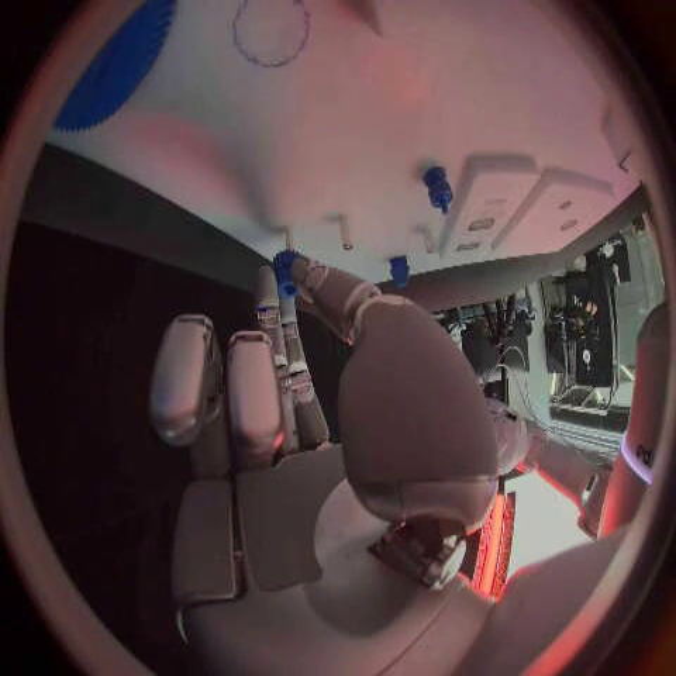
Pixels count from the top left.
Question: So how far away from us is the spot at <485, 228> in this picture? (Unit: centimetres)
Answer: 12.5cm.

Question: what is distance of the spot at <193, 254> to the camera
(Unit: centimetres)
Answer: 12.7cm.

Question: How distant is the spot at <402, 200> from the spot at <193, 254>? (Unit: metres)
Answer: 0.165m.

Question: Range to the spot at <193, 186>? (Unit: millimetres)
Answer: 72mm.

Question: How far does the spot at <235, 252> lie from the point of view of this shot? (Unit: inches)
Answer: 5.6in.

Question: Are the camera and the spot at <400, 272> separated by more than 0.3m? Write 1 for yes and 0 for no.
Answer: 0

